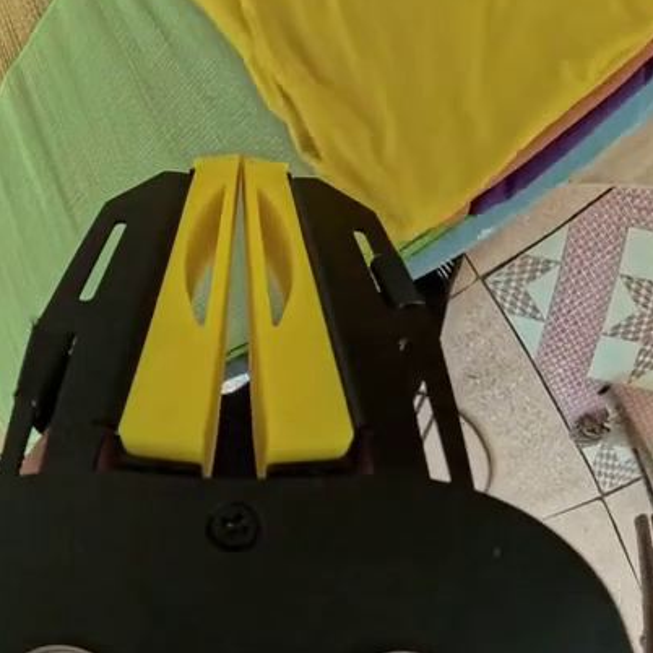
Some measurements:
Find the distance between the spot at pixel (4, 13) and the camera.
It's roughly 75.2 centimetres from the lens.
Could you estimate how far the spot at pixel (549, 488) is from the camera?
The depth is 128.0 centimetres.
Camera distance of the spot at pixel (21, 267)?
Estimated at 93.3 centimetres.
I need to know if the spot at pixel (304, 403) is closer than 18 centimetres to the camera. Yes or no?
yes
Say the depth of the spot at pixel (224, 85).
58.6 centimetres, roughly.
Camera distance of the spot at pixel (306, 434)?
7.1 centimetres, roughly.
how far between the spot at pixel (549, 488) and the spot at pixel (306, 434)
It's about 145.9 centimetres.
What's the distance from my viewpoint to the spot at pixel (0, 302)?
The camera is 102.3 centimetres from the spot at pixel (0, 302).
